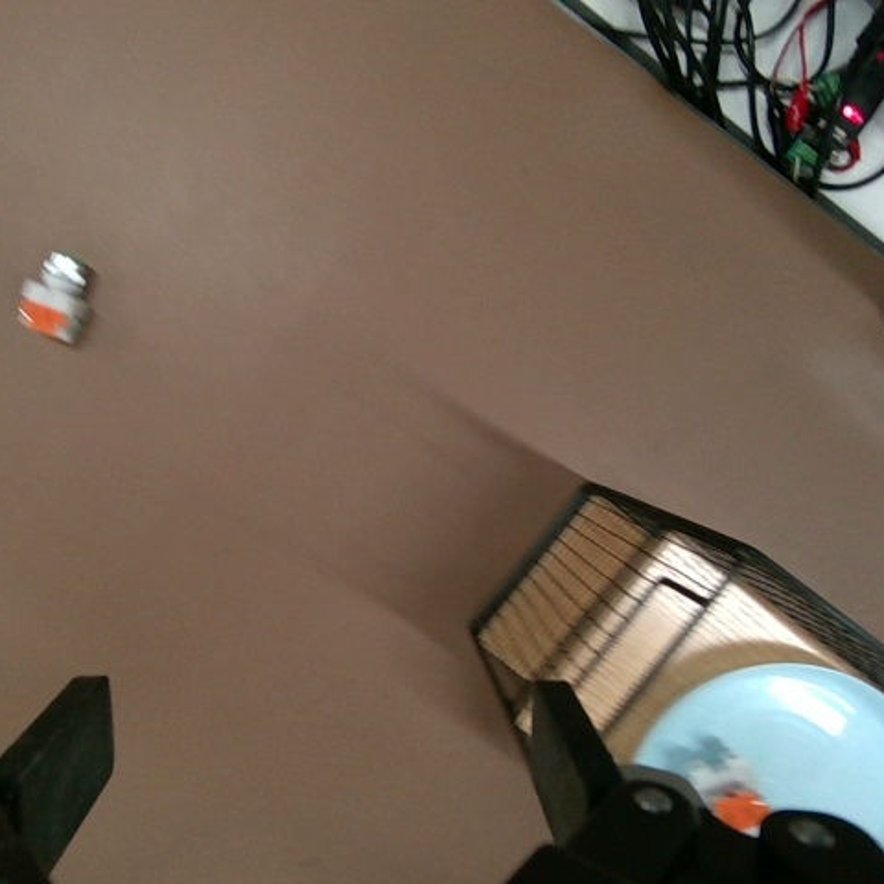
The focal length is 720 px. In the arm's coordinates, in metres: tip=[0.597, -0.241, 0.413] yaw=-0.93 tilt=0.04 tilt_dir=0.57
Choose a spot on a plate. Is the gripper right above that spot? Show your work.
Plate: at (829, 746)
Spot straight below the gripper: (354, 502)
Error right in the picture ≈ 0.281 m
Error up in the picture ≈ -0.131 m
Picture right, in the arm's axes = (cos(yaw), sin(yaw)) = (cos(-0.93), sin(-0.93)) = (0.598, -0.802)
Picture up, in the arm's axes = (-sin(yaw), cos(yaw)) = (0.802, 0.598)
Move = error right × picture right + error up × picture up = 0.281 × (0.598, -0.802) + (-0.131) × (0.802, 0.598) = (0.063, -0.304) m
New position = tip + move = (0.597, -0.241) + (0.063, -0.304) = (0.660, -0.545) m
Length of the move = √(0.063² + (-0.304)²) = 0.310 m
Lined up (within 0.02 m)? 0.310 ≥ 0.02, so no
